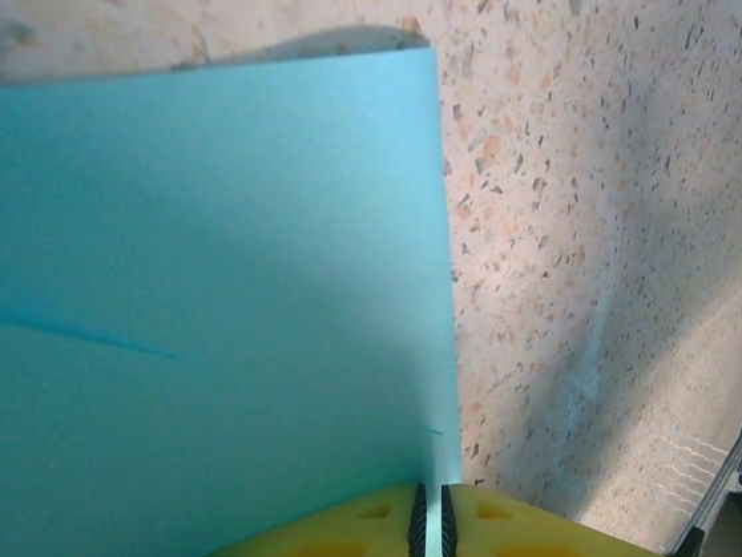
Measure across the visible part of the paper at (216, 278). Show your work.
Physical span ≈ 5.6 cm
Edges: (205, 70), (230, 543)
Apparent span = sqrt((230 - 205)^2 + (543 - 70)^2) = 474 px
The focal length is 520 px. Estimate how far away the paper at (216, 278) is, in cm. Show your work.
Distance = focal length * physical span / apparent span = 520 * 5.6 / 474 = 6.1 cm
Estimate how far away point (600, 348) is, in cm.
15.1
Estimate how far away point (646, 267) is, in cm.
16.1
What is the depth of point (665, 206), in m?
0.158
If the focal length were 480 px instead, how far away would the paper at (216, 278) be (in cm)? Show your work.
Distance = focal length * physical span / apparent span = 480 * 5.6 / 474 = 5.7 cm
